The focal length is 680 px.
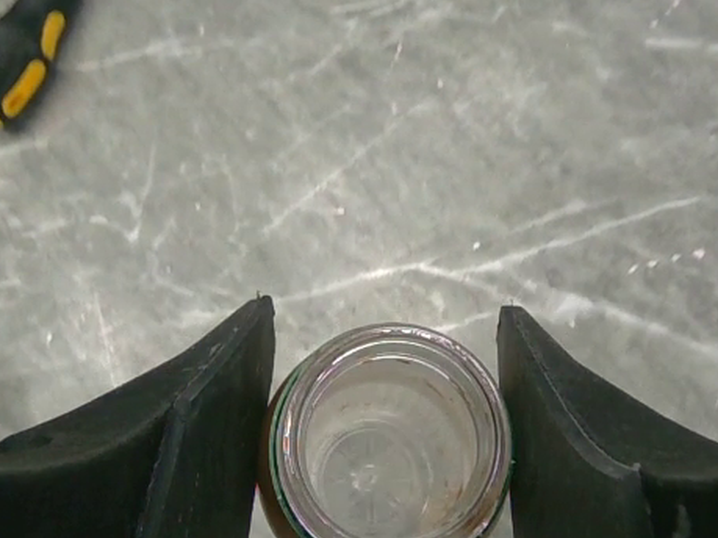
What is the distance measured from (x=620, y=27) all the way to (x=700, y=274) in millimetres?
121

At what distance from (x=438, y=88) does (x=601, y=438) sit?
0.26 m

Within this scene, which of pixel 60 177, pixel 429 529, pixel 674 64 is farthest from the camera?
pixel 60 177

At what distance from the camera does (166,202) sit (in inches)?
12.34

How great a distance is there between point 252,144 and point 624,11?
0.609 ft

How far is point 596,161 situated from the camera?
29.3 cm

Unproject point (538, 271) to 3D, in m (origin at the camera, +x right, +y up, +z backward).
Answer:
(0.077, -0.001, -0.286)

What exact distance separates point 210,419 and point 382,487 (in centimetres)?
3.3

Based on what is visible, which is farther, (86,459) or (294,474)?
(294,474)

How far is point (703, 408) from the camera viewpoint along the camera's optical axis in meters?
0.27

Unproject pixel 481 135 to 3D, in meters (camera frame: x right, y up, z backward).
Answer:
(0.055, 0.061, -0.302)

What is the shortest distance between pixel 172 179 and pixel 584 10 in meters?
0.21

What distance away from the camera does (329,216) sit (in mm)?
303

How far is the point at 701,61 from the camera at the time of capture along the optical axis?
29.6 centimetres

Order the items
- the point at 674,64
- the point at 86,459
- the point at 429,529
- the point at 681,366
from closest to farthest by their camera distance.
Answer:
the point at 86,459, the point at 429,529, the point at 681,366, the point at 674,64

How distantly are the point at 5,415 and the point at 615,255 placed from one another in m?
0.27

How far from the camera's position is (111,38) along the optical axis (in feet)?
1.10

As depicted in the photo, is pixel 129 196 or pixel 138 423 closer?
pixel 138 423

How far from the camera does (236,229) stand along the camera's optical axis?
0.31 m

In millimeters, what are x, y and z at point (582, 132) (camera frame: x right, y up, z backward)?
(101, 62, -296)

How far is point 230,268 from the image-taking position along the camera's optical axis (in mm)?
304

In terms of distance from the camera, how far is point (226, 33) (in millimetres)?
327

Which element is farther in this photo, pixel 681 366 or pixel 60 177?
pixel 60 177
